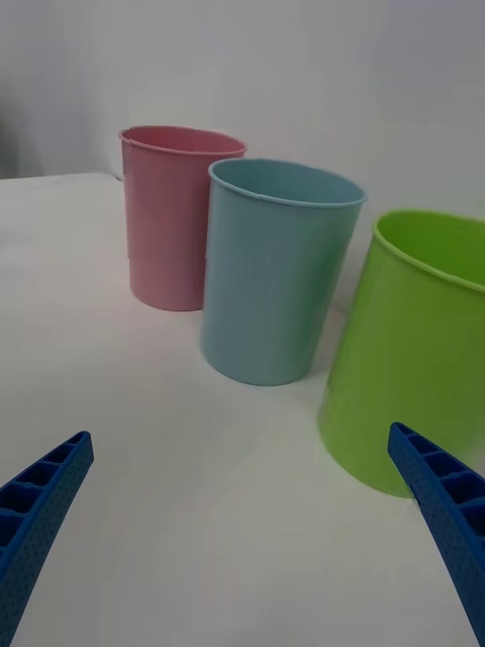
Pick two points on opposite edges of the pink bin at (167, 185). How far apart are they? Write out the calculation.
Actual size ≈ 27.0 cm
Opposite edges: (183, 127), (183, 309)
Size in pixels = 309 - 127 = 182 px
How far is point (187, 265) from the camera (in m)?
0.536
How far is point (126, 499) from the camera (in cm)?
33.4
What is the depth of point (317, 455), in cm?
39.7
